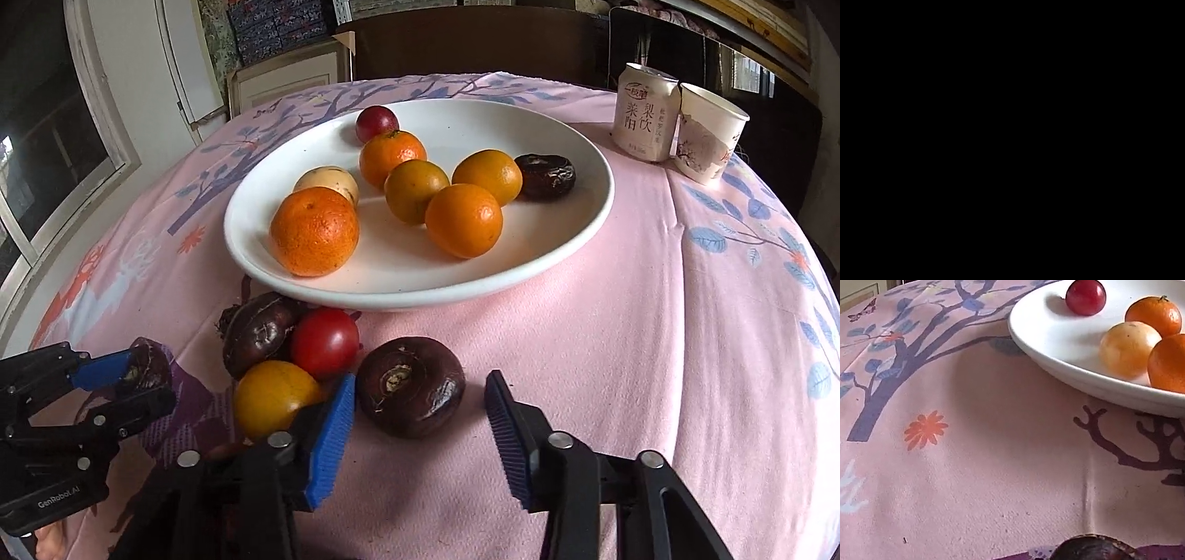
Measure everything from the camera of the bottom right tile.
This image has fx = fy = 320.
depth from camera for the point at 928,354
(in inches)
approx. 11.5 inches
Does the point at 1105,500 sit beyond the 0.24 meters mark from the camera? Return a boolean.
false
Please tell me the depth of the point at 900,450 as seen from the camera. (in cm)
approx. 19.8 centimeters
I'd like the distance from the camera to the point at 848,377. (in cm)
approx. 29.9 centimeters
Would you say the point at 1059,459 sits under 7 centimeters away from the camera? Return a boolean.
false
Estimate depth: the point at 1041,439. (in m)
approx. 0.180 meters
